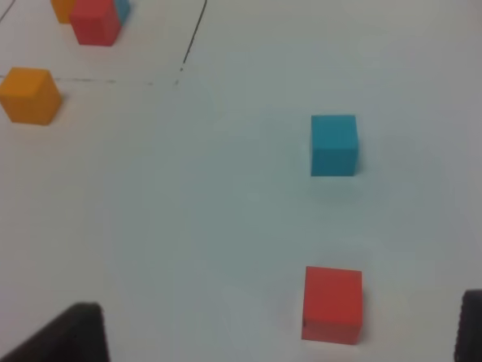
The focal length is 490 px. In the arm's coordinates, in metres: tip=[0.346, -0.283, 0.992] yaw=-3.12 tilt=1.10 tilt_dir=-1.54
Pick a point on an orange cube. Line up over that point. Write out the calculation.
Orange cube: pixel (28, 94)
Where the gripper would land: below the picture
Offset right in the picture ≈ -0.209 m
Offset up in the picture ≈ 0.320 m
Picture right, in the arm's axes = (cos(yaw), sin(yaw)) = (cos(-3.12), sin(-3.12)) = (-1.000, -0.022)
Picture up, in the arm's axes = (-sin(yaw), cos(yaw)) = (0.022, -1.000)
Move = offset right × picture right + offset up × picture up = -0.209 × (-1.000, -0.022) + 0.320 × (0.022, -1.000) = (0.216, -0.315) m
New position = tip + move = (0.346, -0.283) + (0.216, -0.315) = (0.562, -0.598) m
Distance to move = √(0.216² + (-0.315)²) = 0.382 m
Lined up already (within 0.02 m)? 0.382 ≥ 0.02, so no
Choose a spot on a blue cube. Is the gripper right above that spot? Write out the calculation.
Blue cube: pixel (333, 144)
Where the gripper would land: below the picture
Offset right in the picture ≈ 0.066 m
Offset up in the picture ≈ 0.253 m
Picture right, in the arm's axes = (cos(yaw), sin(yaw)) = (cos(-3.12), sin(-3.12)) = (-1.000, -0.022)
Picture up, in the arm's axes = (-sin(yaw), cos(yaw)) = (0.022, -1.000)
Move = offset right × picture right + offset up × picture up = 0.066 × (-1.000, -0.022) + 0.253 × (0.022, -1.000) = (-0.060, -0.254) m
New position = tip + move = (0.346, -0.283) + (-0.060, -0.254) = (0.286, -0.537) m
Distance to move = √((-0.060)² + (-0.254)²) = 0.261 m
Lined up (within 0.02 m)? 0.261 ≥ 0.02, so no
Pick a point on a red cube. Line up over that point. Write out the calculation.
Red cube: pixel (332, 305)
Where the gripper would land: below the picture
Offset right in the picture ≈ 0.049 m
Offset up in the picture ≈ 0.103 m
Picture right, in the arm's axes = (cos(yaw), sin(yaw)) = (cos(-3.12), sin(-3.12)) = (-1.000, -0.022)
Picture up, in the arm's axes = (-sin(yaw), cos(yaw)) = (0.022, -1.000)
Move = offset right × picture right + offset up × picture up = 0.049 × (-1.000, -0.022) + 0.103 × (0.022, -1.000) = (-0.047, -0.104) m
New position = tip + move = (0.346, -0.283) + (-0.047, -0.104) = (0.299, -0.387) m
Distance to move = √((-0.047)² + (-0.104)²) = 0.114 m
Lined up already (within 0.02 m)? 0.114 ≥ 0.02, so no
